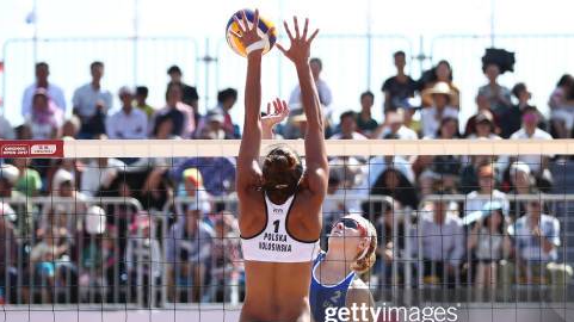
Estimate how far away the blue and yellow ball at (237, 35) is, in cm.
1287.5
